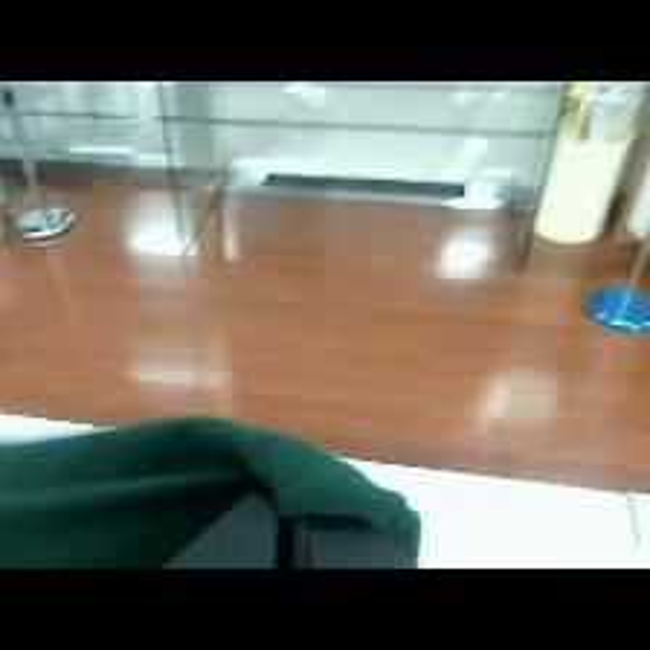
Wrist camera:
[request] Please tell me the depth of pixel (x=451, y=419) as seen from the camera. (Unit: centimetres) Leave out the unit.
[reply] 74.0
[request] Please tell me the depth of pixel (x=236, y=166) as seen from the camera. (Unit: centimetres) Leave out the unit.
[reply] 120.8
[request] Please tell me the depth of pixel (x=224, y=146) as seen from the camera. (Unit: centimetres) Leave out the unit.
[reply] 118.7
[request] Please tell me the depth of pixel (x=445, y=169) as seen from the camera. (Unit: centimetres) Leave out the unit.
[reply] 111.9
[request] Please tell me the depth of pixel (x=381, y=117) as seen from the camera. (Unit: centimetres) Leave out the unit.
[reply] 108.0
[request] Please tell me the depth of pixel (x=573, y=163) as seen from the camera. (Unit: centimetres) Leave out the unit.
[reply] 92.5
